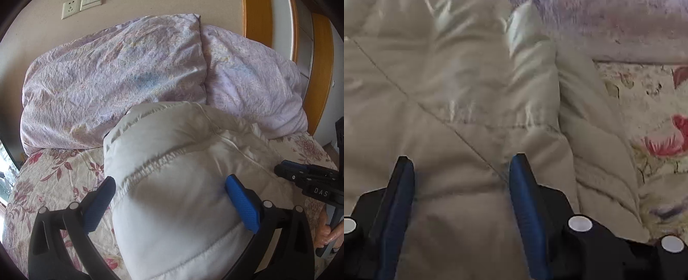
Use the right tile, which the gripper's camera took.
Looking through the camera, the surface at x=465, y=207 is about 12 centimetres away.
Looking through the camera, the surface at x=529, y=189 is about 10 centimetres away.
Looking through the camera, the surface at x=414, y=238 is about 11 centimetres away.
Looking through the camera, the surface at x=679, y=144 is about 19 centimetres away.
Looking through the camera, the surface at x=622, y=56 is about 25 centimetres away.
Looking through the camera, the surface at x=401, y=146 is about 12 centimetres away.
